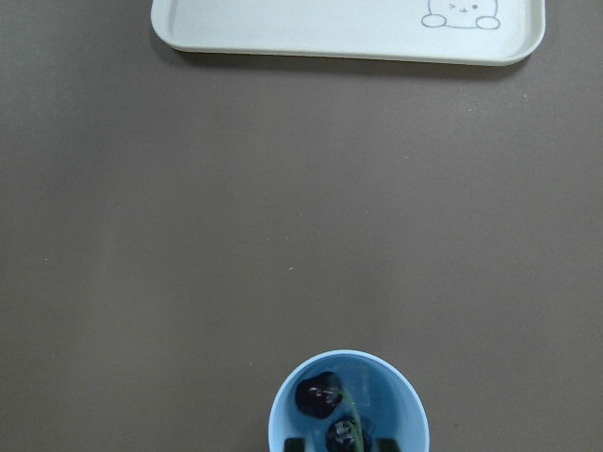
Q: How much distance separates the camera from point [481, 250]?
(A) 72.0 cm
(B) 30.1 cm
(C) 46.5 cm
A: (B)
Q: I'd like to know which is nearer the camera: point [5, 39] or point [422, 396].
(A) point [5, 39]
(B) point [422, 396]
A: (B)
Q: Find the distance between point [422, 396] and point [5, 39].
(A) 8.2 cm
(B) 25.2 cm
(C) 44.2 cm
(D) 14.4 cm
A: (C)
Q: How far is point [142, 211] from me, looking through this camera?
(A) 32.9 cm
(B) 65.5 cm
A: (A)
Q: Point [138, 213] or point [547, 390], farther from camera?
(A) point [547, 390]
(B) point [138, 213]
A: (B)
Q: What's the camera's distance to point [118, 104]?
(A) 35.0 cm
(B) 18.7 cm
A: (A)
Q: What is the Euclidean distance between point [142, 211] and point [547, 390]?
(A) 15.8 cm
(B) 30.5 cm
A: (B)
